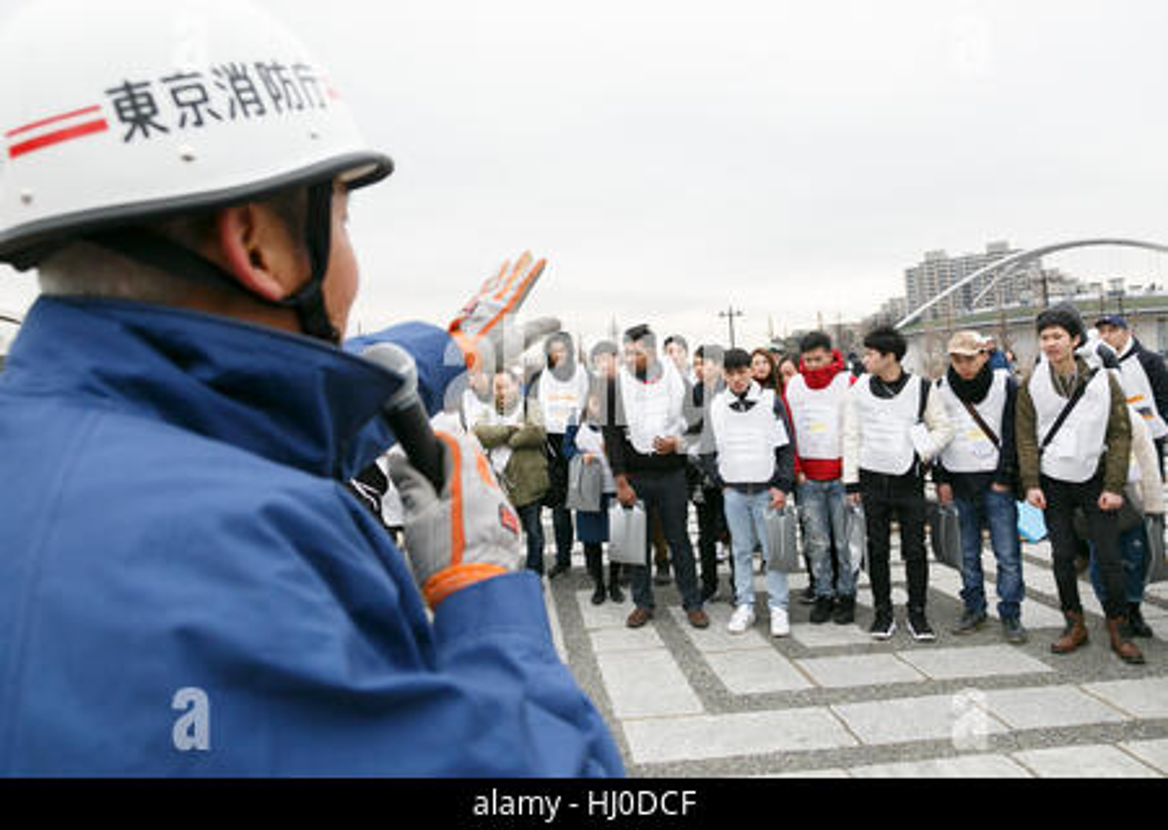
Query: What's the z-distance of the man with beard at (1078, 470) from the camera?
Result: Estimated at 4.81 metres.
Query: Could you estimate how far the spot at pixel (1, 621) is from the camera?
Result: That's 1.57 metres.
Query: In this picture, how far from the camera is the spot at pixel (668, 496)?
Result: 5.68 metres or so.
